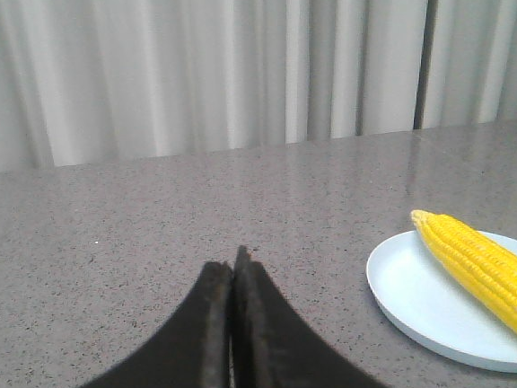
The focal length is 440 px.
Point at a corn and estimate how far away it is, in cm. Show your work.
Position in the image: (484, 267)
Edges: (459, 282), (494, 242)
Span in the image = √((494 - 459)² + (282 - 242)²) = 53 px
Actual span ≈ 4.7 cm
Distance = focal length · actual span / span in the image = 440 · 4.7 / 53 = 39.0 cm
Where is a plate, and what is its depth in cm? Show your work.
Position in the image: (416, 294)
Edges: (376, 248), (493, 369)
Span in the image = √((493 - 376)² + (369 - 248)²) = 168 px
Actual span ≈ 14.9 cm
Distance = focal length · actual span / span in the image = 440 · 14.9 / 168 = 39.0 cm
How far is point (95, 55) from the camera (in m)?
0.728
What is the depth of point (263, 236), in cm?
51.9
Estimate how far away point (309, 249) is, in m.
0.487
